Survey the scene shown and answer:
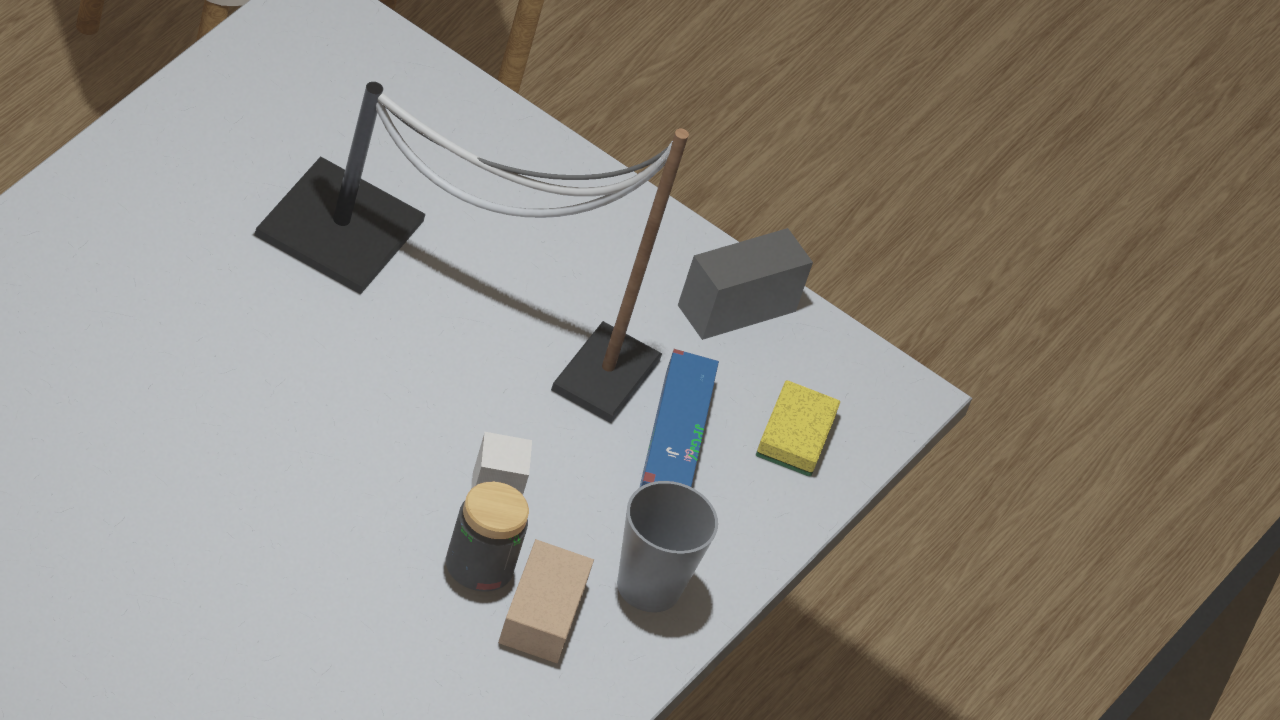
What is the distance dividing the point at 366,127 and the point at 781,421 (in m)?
0.503

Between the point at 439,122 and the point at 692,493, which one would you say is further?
the point at 439,122

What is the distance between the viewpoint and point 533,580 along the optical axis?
16.072 feet

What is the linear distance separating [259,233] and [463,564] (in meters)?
0.466

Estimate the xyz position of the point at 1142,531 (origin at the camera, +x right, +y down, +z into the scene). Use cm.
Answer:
(59.5, 20.3, 610.7)

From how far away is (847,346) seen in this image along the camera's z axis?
206.54 inches

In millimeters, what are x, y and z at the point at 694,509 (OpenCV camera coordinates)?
(52, 143, 4936)

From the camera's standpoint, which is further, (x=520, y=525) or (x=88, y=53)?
(x=88, y=53)

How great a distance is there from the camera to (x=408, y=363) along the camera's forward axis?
510.2 cm

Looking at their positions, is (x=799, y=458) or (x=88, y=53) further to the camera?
(x=88, y=53)

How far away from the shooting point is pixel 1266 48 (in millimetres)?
6723

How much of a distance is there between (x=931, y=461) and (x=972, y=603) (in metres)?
0.214

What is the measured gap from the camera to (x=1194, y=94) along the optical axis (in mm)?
6635

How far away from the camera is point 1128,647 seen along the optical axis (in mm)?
5981

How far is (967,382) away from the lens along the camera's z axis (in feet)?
20.367

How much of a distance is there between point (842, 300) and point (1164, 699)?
1372mm

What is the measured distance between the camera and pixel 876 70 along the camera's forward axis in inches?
257.37
